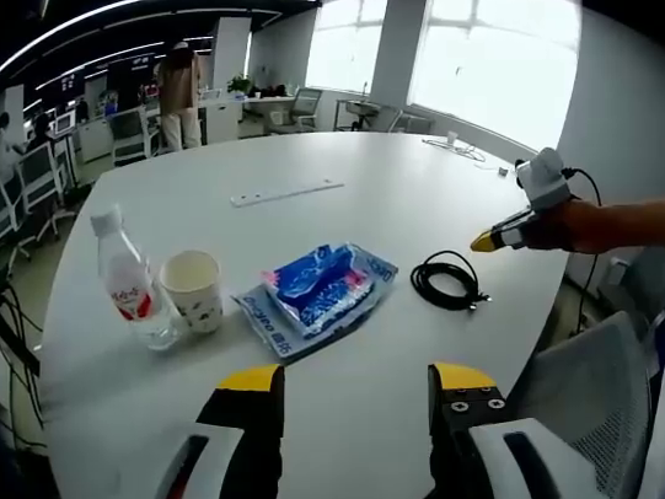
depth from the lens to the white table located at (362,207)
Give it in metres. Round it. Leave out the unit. 0.57
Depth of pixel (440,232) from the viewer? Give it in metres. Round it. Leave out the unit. 0.52
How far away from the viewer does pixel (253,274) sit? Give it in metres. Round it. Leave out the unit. 0.37
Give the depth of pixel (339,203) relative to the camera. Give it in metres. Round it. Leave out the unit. 0.58
